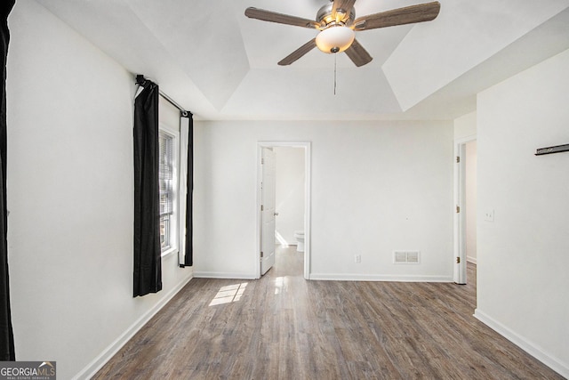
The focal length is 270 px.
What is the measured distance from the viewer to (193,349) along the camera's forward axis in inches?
89.0

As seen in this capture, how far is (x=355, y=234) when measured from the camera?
13.3ft

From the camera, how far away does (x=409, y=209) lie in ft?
13.2

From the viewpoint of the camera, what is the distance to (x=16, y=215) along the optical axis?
141cm

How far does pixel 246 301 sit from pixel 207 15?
296cm

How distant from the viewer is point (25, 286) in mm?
1453

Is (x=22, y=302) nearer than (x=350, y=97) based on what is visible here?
Yes

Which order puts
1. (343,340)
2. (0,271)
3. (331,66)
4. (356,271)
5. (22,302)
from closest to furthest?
(0,271), (22,302), (343,340), (331,66), (356,271)

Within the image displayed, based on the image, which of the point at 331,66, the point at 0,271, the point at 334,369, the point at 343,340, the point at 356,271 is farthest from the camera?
the point at 356,271

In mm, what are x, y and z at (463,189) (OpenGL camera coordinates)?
(2614, 13, -3875)

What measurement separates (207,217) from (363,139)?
8.72ft

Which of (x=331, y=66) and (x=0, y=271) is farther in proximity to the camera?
(x=331, y=66)

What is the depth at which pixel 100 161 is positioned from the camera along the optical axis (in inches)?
80.5

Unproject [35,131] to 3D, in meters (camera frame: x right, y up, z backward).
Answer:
(-1.41, 0.33, -1.51)

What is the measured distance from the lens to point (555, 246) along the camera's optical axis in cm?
207

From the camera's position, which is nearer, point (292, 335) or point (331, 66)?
point (292, 335)

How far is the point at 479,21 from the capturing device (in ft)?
6.29

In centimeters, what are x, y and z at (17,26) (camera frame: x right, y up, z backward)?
(-141, 86, -140)

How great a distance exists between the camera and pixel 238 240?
4066 mm

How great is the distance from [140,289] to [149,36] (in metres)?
2.13

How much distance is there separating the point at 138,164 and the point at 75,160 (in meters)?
0.64

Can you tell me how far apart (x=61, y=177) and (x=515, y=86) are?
145 inches

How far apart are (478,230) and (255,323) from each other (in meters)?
2.58
